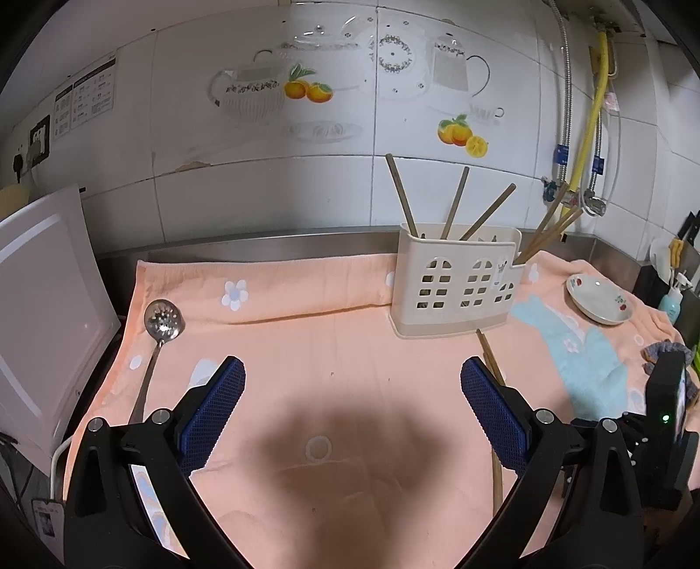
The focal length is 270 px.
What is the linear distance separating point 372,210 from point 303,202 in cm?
10.4

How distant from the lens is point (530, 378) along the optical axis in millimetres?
279

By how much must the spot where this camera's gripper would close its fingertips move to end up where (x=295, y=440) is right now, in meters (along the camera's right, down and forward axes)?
(-0.054, 0.114, 0.090)

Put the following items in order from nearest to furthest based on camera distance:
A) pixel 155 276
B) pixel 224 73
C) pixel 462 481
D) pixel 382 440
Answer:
pixel 462 481 < pixel 382 440 < pixel 224 73 < pixel 155 276

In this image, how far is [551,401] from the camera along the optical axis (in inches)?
9.53

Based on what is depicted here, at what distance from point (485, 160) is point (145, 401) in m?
0.605

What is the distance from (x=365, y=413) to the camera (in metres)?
0.252

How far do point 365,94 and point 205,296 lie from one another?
0.371 metres

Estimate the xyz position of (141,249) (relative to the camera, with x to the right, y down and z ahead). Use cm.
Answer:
(-33.4, -5.3, 33.0)

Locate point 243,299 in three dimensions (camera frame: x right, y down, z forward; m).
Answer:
(-0.159, 0.024, 0.369)

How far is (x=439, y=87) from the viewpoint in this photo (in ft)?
1.021

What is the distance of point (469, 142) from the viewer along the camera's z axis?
14.30 inches

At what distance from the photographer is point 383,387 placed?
0.930 feet

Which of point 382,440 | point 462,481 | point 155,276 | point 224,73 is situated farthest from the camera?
point 155,276

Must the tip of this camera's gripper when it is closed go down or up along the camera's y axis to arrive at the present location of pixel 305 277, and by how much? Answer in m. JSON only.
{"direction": "up", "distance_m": 0.043}

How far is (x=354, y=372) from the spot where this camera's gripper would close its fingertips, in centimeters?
18.5

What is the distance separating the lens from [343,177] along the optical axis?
1.190ft

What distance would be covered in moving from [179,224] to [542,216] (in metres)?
0.681

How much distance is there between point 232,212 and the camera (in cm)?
35.5

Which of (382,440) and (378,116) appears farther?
(378,116)

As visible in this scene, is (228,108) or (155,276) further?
(155,276)

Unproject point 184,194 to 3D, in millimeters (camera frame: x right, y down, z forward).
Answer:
(-246, -129, 324)

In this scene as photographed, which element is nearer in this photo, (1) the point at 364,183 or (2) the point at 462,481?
(2) the point at 462,481

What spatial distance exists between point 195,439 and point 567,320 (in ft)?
1.814

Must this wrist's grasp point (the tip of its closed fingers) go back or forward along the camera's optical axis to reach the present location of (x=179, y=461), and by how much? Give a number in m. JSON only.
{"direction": "back", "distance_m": 0.078}

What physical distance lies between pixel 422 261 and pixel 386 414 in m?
0.171

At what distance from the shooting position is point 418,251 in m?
0.294
